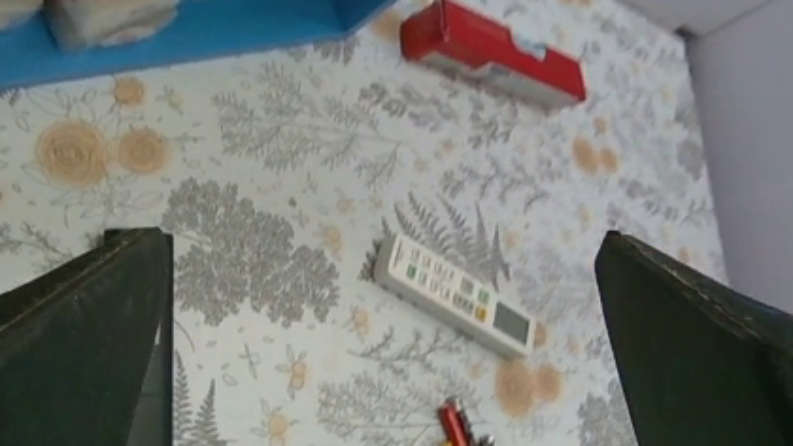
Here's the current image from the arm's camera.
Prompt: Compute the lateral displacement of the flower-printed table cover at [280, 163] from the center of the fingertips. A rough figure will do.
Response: left: 3 in

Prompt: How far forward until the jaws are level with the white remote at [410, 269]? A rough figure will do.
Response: about 8 in

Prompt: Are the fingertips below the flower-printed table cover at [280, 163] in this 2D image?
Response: yes

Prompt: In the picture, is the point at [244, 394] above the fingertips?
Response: no

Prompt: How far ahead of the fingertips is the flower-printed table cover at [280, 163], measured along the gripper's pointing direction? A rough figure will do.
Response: about 9 in

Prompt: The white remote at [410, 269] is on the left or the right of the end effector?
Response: right

